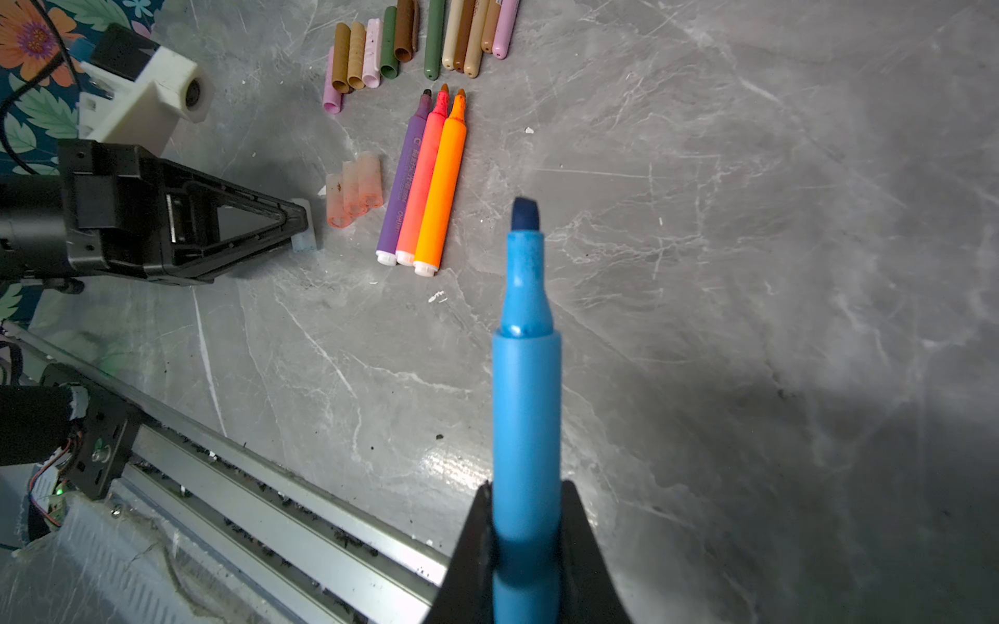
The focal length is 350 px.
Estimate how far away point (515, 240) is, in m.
0.070
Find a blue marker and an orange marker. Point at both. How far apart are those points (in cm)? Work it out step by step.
Blue marker: pixel (525, 339), depth ≈ 6.6 cm
Orange marker: pixel (452, 137), depth ≈ 22.7 cm
Offset in the image plane ≈ 11.6 cm
Depth offset = 22.7 − 6.6 = 16.1 cm
Distance = √(offset in the image plane² + depth offset²) = √(11.6² + 16.1²) = 19.8 cm
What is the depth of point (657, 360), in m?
0.164
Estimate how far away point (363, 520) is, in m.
0.202
